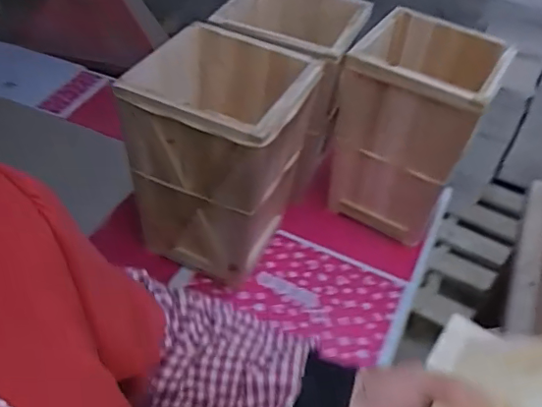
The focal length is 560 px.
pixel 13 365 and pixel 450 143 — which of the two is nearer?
pixel 13 365

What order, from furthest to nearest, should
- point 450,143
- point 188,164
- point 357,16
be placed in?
point 357,16 > point 450,143 > point 188,164

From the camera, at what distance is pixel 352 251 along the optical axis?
115.4 cm

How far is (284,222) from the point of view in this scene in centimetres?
115.7

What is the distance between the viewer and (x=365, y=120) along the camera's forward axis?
1017mm

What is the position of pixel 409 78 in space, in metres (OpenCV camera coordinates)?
(0.228, -0.206, 0.913)

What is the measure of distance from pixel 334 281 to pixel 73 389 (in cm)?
84.6

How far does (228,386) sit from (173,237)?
596mm

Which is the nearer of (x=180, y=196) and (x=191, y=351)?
(x=191, y=351)

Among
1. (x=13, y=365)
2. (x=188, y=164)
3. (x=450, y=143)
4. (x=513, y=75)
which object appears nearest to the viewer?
(x=13, y=365)

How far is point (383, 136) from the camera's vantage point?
102.0 cm

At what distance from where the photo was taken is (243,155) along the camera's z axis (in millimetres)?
790

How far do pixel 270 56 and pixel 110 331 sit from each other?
746 millimetres

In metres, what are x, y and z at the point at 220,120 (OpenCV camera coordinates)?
(-0.070, -0.116, 0.775)

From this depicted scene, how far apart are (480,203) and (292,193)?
0.842m

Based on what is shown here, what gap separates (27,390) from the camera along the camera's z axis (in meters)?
0.235

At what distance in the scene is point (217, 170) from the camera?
839 mm

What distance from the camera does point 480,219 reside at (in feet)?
5.696

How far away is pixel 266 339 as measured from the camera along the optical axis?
465 mm

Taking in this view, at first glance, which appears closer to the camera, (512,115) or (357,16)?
(357,16)

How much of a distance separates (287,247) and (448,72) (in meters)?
0.466

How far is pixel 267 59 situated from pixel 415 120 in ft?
0.912

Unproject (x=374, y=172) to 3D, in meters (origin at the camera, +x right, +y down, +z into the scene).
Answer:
(0.200, -0.060, 1.076)
